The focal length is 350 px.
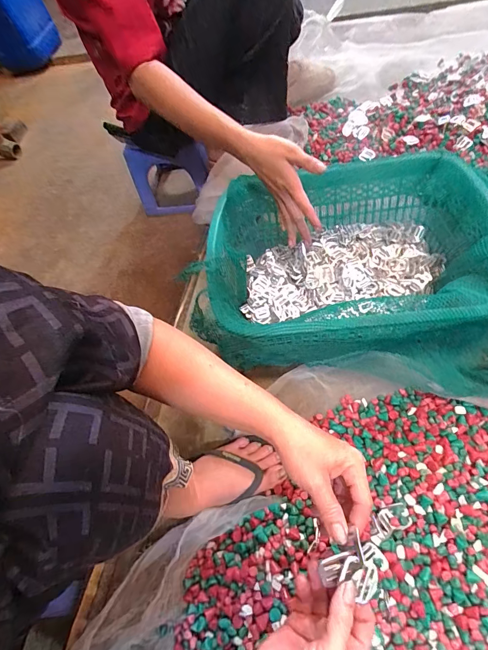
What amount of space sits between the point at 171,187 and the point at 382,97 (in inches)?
28.41

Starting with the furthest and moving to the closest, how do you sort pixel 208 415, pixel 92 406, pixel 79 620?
pixel 79 620, pixel 208 415, pixel 92 406

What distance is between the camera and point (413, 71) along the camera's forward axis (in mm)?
1097

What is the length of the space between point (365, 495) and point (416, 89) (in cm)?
119.9

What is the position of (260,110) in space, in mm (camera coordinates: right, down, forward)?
(40, -500, 846)

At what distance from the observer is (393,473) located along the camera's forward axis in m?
0.481

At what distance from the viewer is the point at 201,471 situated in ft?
1.731

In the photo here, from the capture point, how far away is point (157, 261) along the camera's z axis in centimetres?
109.1

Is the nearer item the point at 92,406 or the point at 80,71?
the point at 92,406

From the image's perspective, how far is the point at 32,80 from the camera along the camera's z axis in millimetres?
1901

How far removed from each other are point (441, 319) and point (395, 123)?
2.407ft

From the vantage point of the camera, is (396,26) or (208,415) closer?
(208,415)

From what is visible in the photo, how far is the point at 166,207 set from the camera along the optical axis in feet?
3.930

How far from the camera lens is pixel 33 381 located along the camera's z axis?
19.3cm

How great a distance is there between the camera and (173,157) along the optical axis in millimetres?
995

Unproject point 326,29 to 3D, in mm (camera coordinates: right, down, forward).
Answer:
(281, -992, 1218)

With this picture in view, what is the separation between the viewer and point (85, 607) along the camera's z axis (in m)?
0.520

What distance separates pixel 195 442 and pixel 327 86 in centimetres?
116.0

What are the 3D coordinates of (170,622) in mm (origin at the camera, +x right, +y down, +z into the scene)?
(-102, 415, 482)

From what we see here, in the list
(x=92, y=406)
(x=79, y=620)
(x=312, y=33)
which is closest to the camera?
(x=92, y=406)

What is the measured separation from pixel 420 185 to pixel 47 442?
72.4 centimetres

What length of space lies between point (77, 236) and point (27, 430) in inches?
47.41
